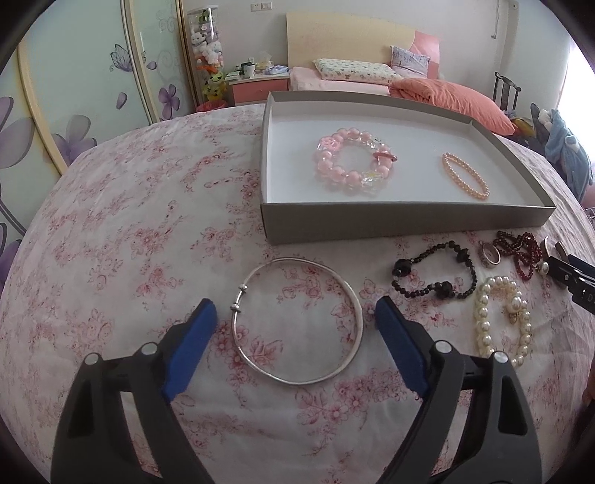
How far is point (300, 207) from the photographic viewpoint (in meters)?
0.115

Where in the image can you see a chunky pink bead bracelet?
[327,173]

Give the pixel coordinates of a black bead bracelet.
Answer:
(403,266)

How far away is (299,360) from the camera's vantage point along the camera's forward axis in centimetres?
10.1

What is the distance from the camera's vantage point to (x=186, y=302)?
0.389 feet

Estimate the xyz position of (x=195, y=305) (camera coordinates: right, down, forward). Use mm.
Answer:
(-57, 36, 118)

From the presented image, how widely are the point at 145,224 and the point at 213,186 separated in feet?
0.214

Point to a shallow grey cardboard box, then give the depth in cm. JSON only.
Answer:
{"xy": [390, 219], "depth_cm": 12.7}

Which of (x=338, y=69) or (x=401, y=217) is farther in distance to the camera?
(x=338, y=69)

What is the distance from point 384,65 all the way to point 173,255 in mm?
2146

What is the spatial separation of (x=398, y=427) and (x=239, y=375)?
84 millimetres

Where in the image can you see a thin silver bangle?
(298, 382)

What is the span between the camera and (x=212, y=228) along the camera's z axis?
0.495ft

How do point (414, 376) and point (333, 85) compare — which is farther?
point (333, 85)

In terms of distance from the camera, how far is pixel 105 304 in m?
0.113

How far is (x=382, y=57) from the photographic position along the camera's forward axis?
4.682ft

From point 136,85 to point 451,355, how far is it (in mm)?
1530

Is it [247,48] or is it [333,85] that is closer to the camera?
[333,85]

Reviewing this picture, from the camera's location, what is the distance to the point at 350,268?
0.132 meters

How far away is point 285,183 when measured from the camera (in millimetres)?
174

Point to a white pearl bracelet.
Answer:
(483, 328)

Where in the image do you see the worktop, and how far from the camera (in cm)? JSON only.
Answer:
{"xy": [131, 242], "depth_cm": 14.5}

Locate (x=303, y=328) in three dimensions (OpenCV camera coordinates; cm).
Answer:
(0.3, 4.4, 11.1)
